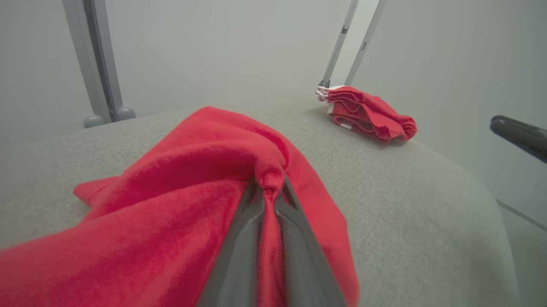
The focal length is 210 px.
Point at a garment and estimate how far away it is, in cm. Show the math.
Position in the image: (360, 111)
Opposite edges: (316, 93), (415, 134)
Apparent size = √((415 - 316)² + (134 - 93)²) = 107 px
Actual size ≈ 17.9 cm
Distance = focal length × actual size / apparent size = 210 × 17.9 / 107 = 35.1 cm
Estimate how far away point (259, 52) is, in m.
0.749
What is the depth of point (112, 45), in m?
0.434
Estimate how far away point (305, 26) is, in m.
0.847
